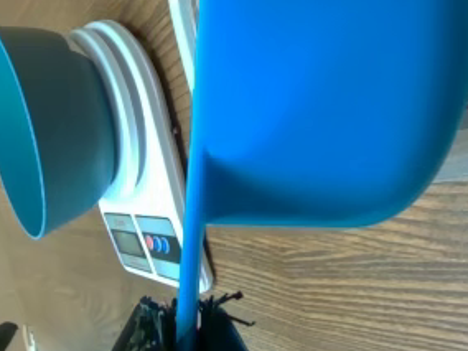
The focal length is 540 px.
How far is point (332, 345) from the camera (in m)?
0.30
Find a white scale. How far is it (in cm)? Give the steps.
Location: (142, 203)
Opposite edges: (110, 22), (158, 280)
Size in the image = √((158 - 110)² + (280 - 22)²) = 262 px
True size ≈ 21.3 cm
Depth = focal length × true size / size in the image = 540 × 21.3 / 262 = 43.9 cm
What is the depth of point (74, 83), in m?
0.36
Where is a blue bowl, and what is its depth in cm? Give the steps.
Location: (43, 99)
Opposite edges: (24, 29), (74, 219)
Size in the image = √((74 - 24)² + (219 - 29)²) = 196 px
True size ≈ 13.7 cm
Depth = focal length × true size / size in the image = 540 × 13.7 / 196 = 37.7 cm
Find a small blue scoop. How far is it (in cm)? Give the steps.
Location: (340, 33)
Opposite edges: (195, 83), (465, 102)
Size in the image = √((465 - 195)² + (102 - 83)²) = 271 px
True size ≈ 4.5 cm
Depth = focal length × true size / size in the image = 540 × 4.5 / 271 = 9.0 cm
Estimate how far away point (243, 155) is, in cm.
8.5
